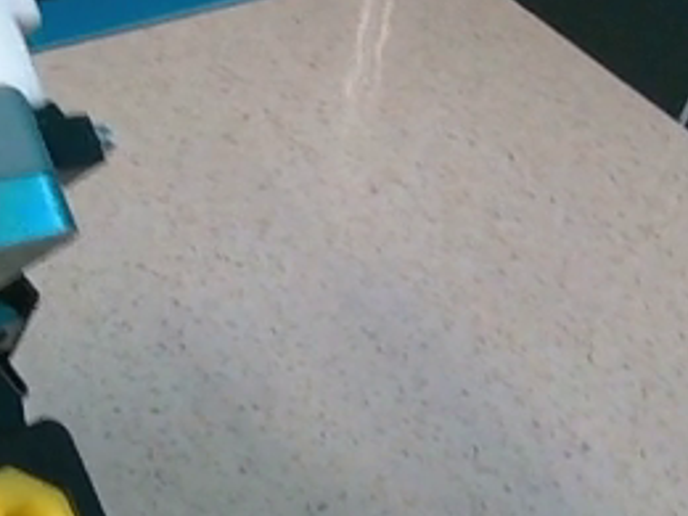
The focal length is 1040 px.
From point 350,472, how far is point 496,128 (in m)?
0.308

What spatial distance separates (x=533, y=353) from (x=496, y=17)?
34.9 centimetres

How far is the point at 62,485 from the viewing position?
0.185 metres

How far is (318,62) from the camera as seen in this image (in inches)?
29.32

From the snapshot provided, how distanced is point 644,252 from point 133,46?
1.217 feet

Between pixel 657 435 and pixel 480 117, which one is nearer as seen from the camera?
pixel 657 435

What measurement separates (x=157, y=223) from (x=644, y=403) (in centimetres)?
28.8

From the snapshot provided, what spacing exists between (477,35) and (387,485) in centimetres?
42.0

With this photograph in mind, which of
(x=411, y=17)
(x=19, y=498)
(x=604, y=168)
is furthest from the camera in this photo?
(x=411, y=17)

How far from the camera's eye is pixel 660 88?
0.760m

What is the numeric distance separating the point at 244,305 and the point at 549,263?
0.187 metres

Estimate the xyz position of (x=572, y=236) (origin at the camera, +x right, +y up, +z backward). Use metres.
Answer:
(0.140, 0.013, -0.645)

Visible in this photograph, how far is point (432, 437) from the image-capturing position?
0.516m

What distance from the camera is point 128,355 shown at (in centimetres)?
52.6

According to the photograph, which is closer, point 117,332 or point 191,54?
point 117,332

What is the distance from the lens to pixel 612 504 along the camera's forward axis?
0.504 meters

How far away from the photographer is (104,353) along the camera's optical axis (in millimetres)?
525

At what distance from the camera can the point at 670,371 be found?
1.883 feet

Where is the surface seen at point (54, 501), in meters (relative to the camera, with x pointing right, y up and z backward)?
(-0.052, -0.044, -0.183)

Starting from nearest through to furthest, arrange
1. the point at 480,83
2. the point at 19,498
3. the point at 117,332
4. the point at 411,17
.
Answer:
1. the point at 19,498
2. the point at 117,332
3. the point at 480,83
4. the point at 411,17

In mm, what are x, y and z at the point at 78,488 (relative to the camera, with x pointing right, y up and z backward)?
(-49, -42, -187)

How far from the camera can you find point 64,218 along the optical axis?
140 millimetres
